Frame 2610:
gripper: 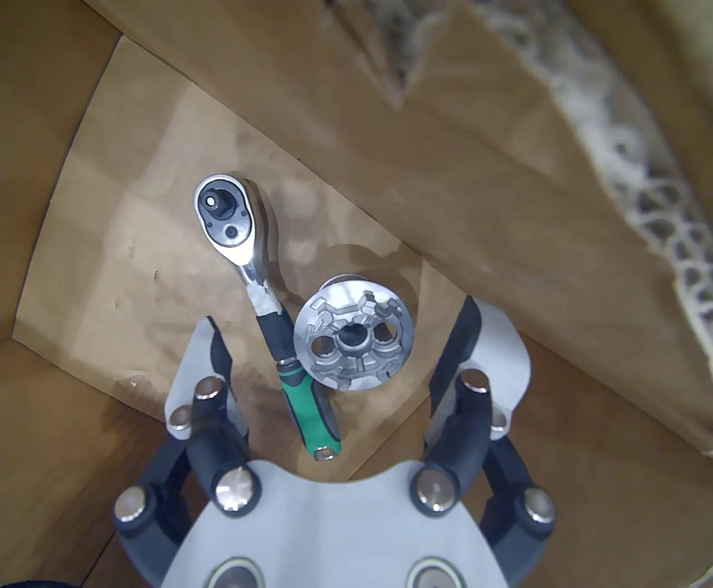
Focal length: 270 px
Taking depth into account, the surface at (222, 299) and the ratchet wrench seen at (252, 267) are 4.5 cm apart.
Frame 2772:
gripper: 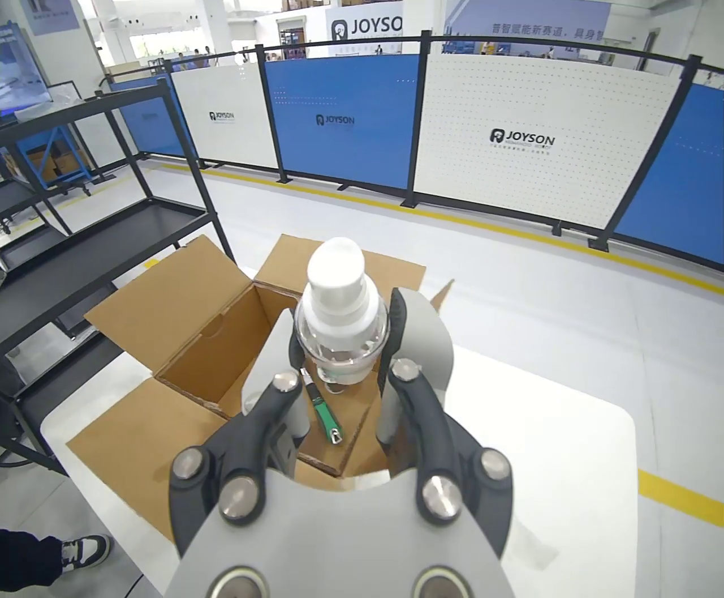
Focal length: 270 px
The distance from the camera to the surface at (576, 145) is 160.9 cm.
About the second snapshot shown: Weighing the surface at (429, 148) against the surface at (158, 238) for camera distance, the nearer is the surface at (158, 238).
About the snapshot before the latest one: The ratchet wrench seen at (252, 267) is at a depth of 14.8 cm.
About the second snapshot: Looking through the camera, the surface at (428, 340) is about 9.5 cm away.
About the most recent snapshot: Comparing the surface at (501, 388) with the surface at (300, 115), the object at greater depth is the surface at (300, 115).
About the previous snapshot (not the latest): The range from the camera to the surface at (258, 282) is 15.2 cm.
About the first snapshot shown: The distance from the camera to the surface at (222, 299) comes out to 17.7 cm.
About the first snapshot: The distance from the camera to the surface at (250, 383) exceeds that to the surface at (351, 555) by 14.9 cm.
